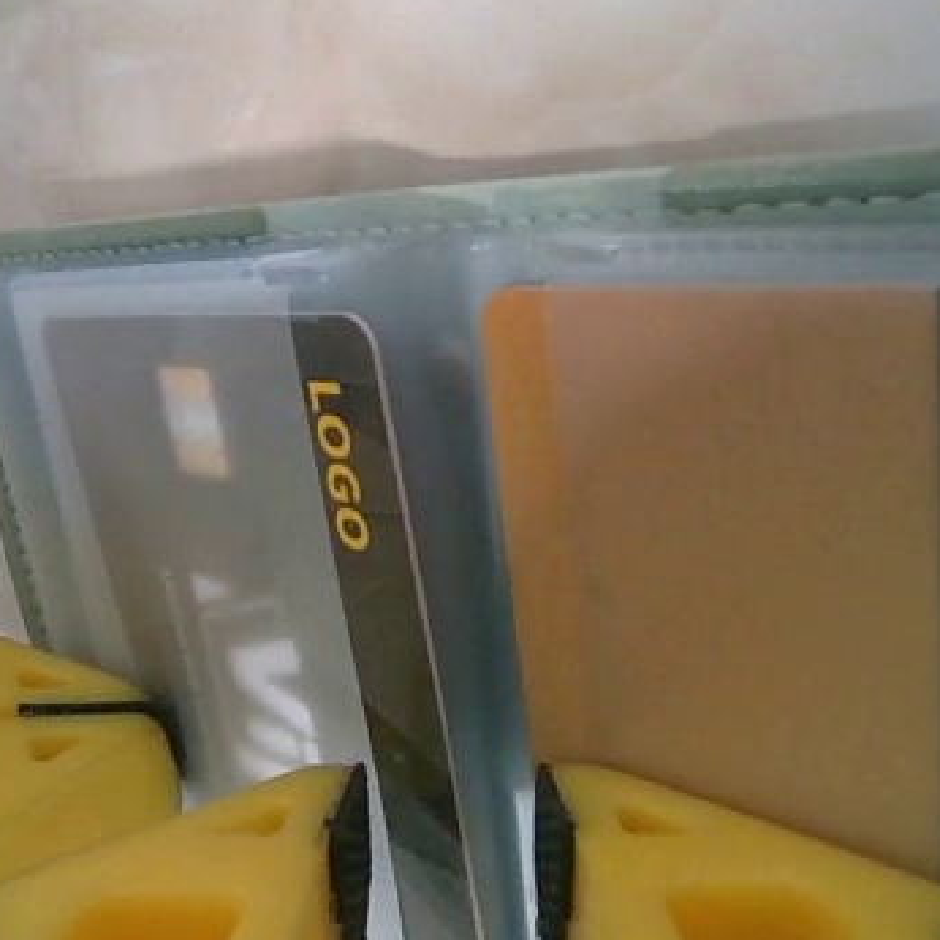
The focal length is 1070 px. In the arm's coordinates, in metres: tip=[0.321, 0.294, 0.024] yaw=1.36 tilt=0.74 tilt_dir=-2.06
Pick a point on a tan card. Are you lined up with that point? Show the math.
Tan card: pixel (748, 566)
Spot straight below the gripper: (463, 811)
Offset right in the picture ≈ 0.023 m
Offset up in the picture ≈ 0.030 m
Picture right, in the arm's axes = (cos(yaw), sin(yaw)) = (cos(1.36), sin(1.36)) = (0.209, 0.978)
Picture up, in the arm's axes = (-sin(yaw), cos(yaw)) = (-0.978, 0.209)
Move = offset right × picture right + offset up × picture up = 0.023 × (0.209, 0.978) + 0.030 × (-0.978, 0.209) = (-0.025, 0.029) m
New position = tip + move = (0.321, 0.294) + (-0.025, 0.029) = (0.296, 0.323) m
Distance to move = √((-0.025)² + 0.029²) = 0.038 m
Lined up (within 0.02 m)? 0.038 ≥ 0.02, so no
